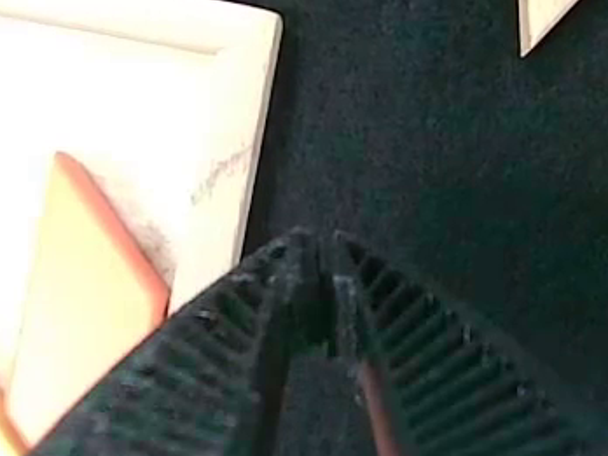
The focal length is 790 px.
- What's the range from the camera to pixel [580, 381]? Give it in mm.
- around 154 millimeters
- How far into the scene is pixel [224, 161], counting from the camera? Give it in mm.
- around 153 millimeters
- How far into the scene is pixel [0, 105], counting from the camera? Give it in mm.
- around 162 millimeters
